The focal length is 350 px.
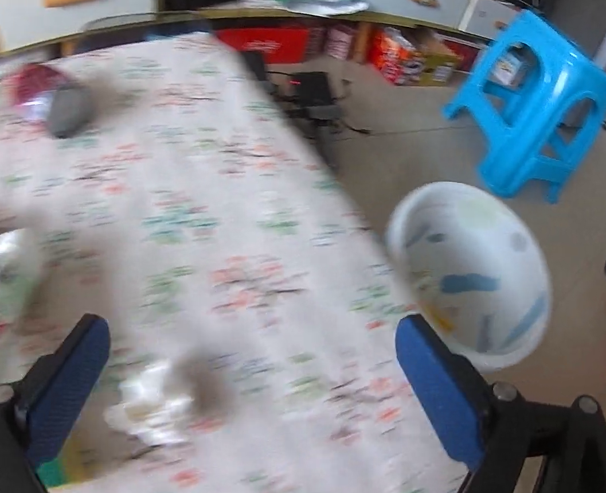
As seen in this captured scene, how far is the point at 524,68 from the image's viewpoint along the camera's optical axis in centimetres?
130.4

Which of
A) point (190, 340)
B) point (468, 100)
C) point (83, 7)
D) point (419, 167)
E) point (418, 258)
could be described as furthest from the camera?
point (468, 100)

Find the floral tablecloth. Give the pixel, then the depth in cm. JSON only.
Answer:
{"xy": [207, 182], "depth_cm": 25.1}

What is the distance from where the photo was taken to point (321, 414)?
18.4 centimetres

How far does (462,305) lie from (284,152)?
0.303 meters

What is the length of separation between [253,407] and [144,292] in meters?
0.094

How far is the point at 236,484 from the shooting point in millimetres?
153

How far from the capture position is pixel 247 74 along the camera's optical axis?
13.50 inches

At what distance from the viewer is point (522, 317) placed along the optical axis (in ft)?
1.011

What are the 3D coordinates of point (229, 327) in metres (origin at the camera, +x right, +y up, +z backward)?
(-0.042, -0.048, -0.199)

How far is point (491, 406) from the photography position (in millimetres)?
69

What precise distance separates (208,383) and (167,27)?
81.7 centimetres

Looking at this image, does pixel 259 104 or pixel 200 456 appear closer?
pixel 200 456

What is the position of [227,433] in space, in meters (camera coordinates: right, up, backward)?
(-0.037, -0.101, -0.167)

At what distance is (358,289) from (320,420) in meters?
0.089

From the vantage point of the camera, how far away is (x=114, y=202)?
0.222 m

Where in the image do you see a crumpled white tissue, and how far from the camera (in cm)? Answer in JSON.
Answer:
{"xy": [156, 403], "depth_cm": 15.1}

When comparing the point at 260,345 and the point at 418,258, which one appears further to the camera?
the point at 418,258

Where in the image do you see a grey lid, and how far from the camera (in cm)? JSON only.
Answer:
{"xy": [70, 116], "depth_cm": 23.3}

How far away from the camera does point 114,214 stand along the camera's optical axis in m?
0.218
